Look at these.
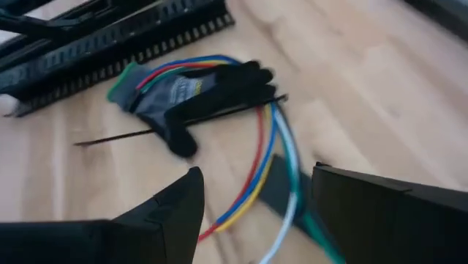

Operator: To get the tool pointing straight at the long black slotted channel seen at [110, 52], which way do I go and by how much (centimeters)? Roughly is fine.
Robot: 20 cm to the left and 5 cm up in the gripper frame.
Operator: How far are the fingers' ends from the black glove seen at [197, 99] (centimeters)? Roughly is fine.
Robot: Distance is 20 cm.
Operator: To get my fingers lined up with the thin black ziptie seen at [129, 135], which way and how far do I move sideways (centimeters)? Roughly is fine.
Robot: For the thin black ziptie seen at [129, 135]: 16 cm to the left.
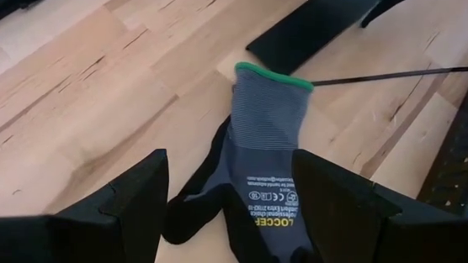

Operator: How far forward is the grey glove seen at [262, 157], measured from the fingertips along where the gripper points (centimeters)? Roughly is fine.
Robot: About 11 cm, forward only.
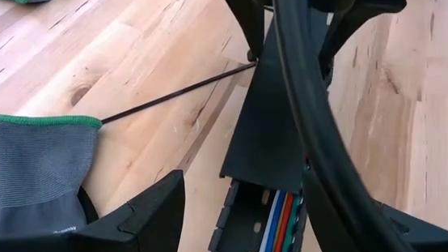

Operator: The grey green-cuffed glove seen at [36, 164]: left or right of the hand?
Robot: Should be left.
